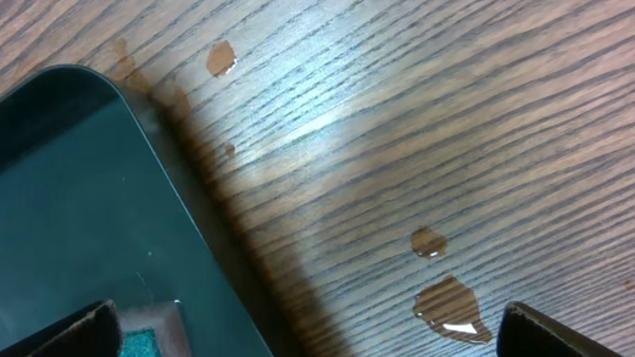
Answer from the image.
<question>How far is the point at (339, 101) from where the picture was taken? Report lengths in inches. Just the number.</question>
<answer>6.7</answer>
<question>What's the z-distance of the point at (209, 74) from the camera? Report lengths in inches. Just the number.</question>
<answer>6.8</answer>
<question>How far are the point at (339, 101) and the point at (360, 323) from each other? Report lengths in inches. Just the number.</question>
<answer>4.0</answer>
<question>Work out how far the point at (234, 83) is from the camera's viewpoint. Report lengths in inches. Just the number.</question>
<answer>6.8</answer>
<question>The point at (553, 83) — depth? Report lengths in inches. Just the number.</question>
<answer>6.3</answer>
